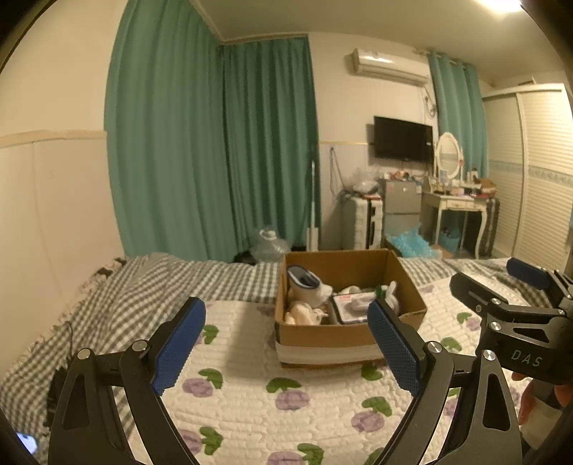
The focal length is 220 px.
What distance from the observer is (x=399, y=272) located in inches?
13.96

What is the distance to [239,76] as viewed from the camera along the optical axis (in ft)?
5.85

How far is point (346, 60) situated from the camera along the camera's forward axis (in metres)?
1.66

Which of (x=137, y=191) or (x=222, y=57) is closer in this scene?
(x=137, y=191)

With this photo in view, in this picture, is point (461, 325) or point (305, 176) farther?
point (305, 176)

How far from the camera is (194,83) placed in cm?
120.6

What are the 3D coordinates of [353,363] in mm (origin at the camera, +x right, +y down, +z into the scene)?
(111, 198, 303)

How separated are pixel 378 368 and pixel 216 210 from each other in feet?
5.54

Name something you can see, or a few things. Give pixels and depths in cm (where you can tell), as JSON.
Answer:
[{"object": "flat packet", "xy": [349, 308], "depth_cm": 33.9}, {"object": "brown cardboard box", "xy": [340, 334], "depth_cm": 25.2}, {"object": "white-and-green sock", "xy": [389, 295]}, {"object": "dark cuff", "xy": [304, 283], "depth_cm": 34.2}]

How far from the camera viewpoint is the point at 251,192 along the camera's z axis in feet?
7.14

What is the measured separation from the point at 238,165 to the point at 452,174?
2.35 metres

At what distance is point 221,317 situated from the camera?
1.273ft

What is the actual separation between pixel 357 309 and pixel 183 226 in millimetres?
1173

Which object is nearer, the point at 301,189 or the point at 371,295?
the point at 371,295

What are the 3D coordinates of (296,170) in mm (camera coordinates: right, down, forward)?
(123, -700, 2119)

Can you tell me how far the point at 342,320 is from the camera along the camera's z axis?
318 millimetres

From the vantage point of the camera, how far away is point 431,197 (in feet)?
5.93

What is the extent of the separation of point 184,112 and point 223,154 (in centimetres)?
79.0
